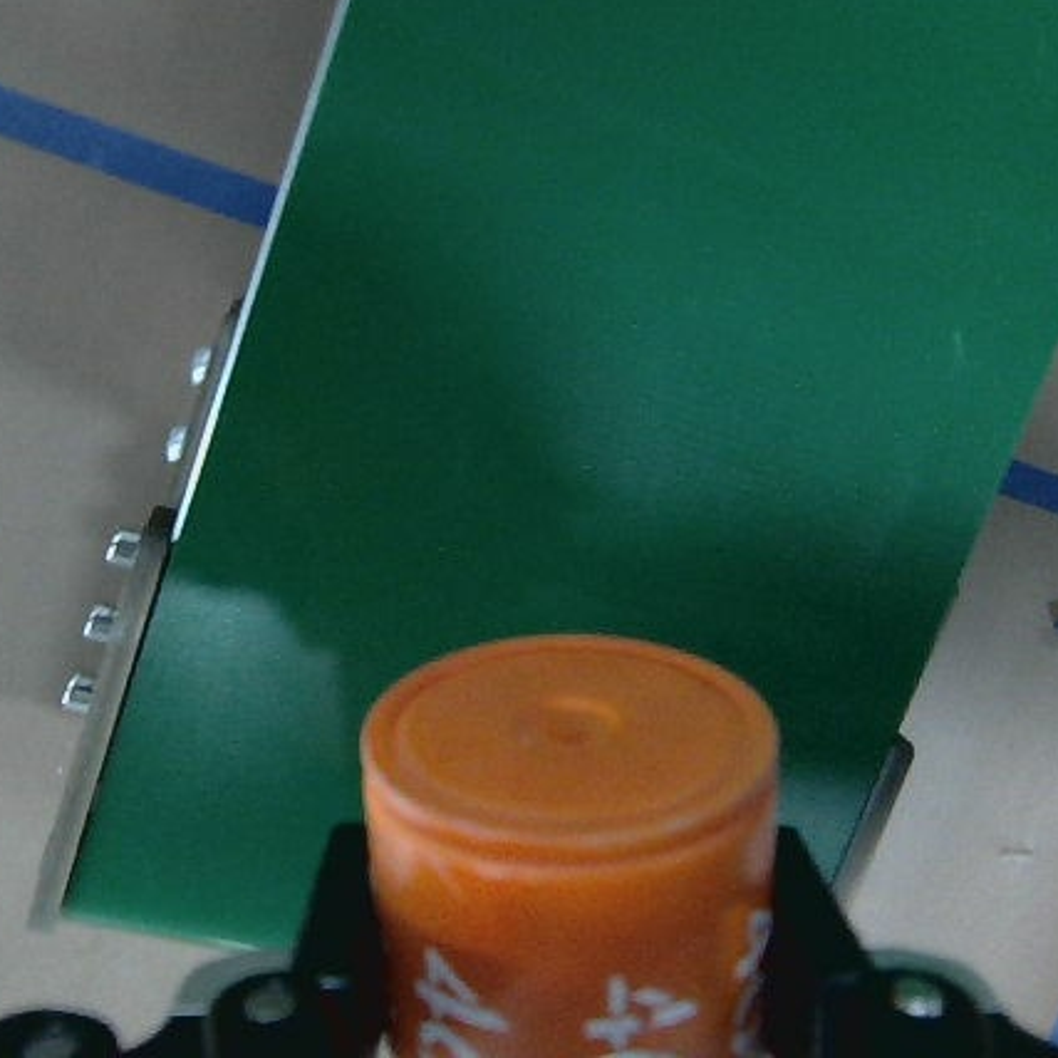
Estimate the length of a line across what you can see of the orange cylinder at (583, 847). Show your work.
Actual size ≈ 4.7 cm
Edges: (367, 847), (774, 847)
Size in the image = 774 - 367 = 407 px
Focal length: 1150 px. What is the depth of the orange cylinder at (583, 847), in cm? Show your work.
Depth = focal length · actual size / size in the image = 1150 · 4.7 / 407 = 13.3 cm
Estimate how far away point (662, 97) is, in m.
0.20
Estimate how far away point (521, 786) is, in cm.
13.1
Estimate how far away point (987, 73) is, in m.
0.21
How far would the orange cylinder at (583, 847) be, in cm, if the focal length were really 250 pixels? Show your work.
Depth = focal length · actual size / size in the image = 250 · 4.7 / 407 = 2.9 cm
